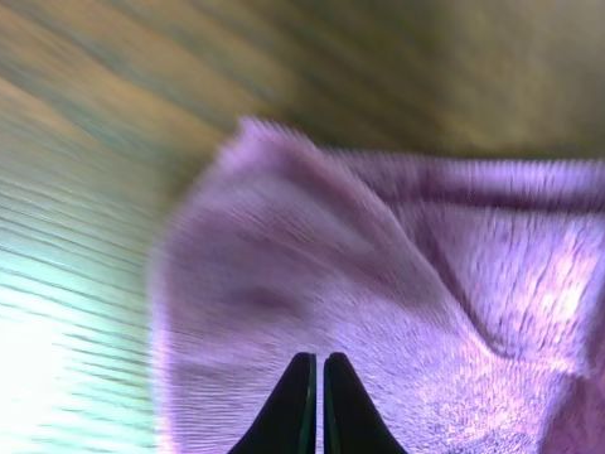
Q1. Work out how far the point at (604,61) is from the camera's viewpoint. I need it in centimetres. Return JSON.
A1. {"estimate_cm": 17.4}

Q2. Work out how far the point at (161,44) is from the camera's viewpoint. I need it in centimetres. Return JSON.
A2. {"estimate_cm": 12.3}

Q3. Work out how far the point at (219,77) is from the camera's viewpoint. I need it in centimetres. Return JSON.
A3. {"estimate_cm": 12.9}

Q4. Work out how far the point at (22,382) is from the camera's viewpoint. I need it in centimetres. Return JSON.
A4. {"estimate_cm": 11.9}

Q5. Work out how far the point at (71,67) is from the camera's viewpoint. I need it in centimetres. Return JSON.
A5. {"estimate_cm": 11.7}

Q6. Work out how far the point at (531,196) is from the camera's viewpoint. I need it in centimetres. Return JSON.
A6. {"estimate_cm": 16.8}

